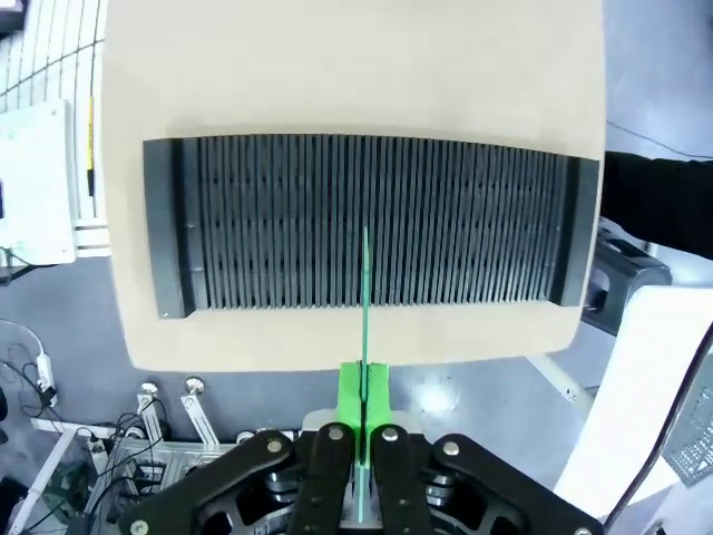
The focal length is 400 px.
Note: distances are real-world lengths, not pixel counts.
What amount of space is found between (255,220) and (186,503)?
1.080ft

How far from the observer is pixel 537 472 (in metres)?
1.917

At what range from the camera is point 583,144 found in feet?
1.392

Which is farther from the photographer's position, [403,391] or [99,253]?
[403,391]

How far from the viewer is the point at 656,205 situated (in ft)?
2.690

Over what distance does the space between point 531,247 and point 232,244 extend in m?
0.331

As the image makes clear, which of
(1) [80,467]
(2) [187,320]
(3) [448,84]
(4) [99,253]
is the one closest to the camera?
(3) [448,84]

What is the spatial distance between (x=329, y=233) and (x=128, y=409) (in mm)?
1512

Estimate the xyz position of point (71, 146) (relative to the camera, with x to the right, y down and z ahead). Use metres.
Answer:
(-0.416, -0.190, 0.455)

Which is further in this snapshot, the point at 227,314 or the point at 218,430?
the point at 218,430

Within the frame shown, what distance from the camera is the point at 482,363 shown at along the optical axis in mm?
1597

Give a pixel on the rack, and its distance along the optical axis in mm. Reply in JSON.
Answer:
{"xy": [280, 223], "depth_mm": 386}

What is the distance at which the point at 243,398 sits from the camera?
4.842ft

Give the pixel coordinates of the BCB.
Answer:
(364, 302)

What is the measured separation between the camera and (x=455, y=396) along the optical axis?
1.626 meters

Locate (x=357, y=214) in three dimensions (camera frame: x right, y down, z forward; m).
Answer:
(0.000, -0.063, 0.398)

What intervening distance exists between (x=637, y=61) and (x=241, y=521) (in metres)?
2.002

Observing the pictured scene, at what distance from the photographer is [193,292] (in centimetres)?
38.7

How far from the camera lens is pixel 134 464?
128.4cm
